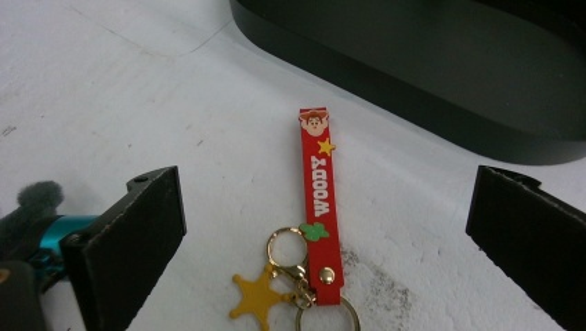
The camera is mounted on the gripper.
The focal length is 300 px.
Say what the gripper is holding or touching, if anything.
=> Nothing; its jaws are open and empty.
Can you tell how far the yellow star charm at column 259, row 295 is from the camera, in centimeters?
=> Looks like 14.6 centimetres.
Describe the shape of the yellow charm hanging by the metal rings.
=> It is shaped like a star with rounded tips, like a sheriff's badge.
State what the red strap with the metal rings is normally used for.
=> It is a keychain, normally used to hold keys together or clip onto a bag.
